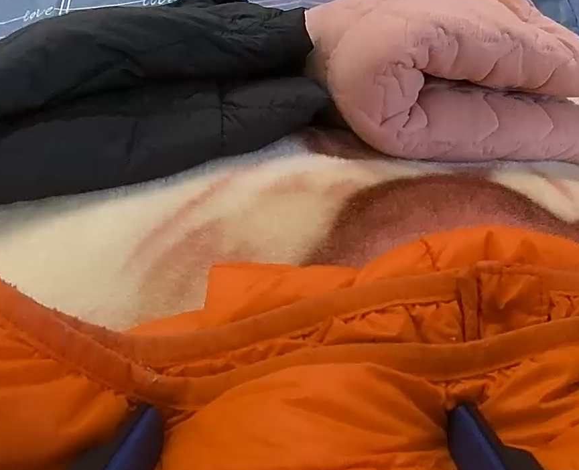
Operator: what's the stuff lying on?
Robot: a soft cream and brown patterned blanket
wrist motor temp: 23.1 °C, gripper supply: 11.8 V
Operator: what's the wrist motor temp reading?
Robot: The wrist motor temp is 23.1 °C.
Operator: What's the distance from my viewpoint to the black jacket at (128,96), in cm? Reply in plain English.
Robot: The depth of the black jacket at (128,96) is 20.4 cm.
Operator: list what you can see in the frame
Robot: An orange garment in front, a folded black padded item and a folded pink quilted item behind it, a fuzzy blanket underneath, and two dark gripper tips at the bottom.
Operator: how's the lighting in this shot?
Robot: fairly bright and even, a bit soft on detail
